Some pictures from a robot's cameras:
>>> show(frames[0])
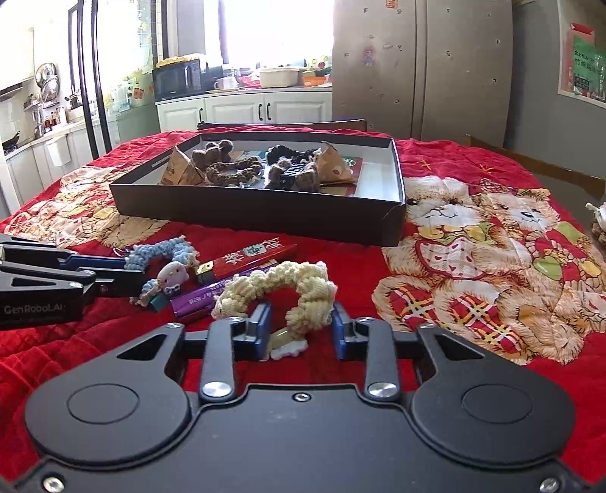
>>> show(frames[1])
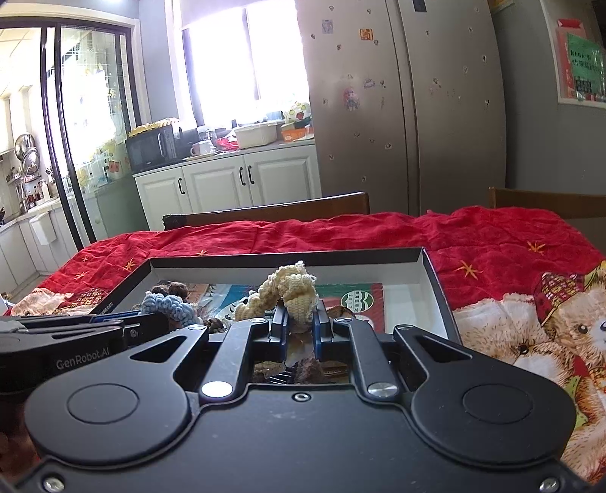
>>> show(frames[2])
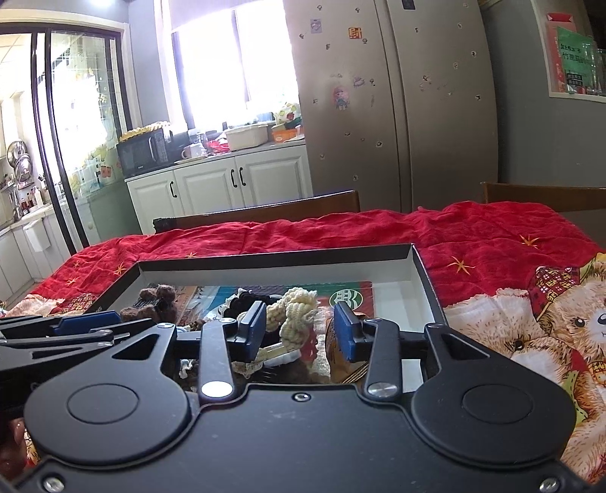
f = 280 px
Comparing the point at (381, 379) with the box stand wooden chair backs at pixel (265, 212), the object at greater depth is the box stand wooden chair backs at pixel (265, 212).
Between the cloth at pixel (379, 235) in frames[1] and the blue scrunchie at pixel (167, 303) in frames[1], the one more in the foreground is the blue scrunchie.
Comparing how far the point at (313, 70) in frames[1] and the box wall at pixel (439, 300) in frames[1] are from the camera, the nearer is the box wall at pixel (439, 300) in frames[1].
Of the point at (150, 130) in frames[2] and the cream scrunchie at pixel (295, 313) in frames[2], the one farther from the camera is the point at (150, 130) in frames[2].
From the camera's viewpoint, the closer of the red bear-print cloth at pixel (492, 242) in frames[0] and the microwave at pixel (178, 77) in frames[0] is the red bear-print cloth.
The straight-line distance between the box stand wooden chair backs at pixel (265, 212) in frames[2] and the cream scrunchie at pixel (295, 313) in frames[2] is 0.44 m.
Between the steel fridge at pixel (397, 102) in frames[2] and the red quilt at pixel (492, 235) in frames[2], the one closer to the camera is the red quilt.
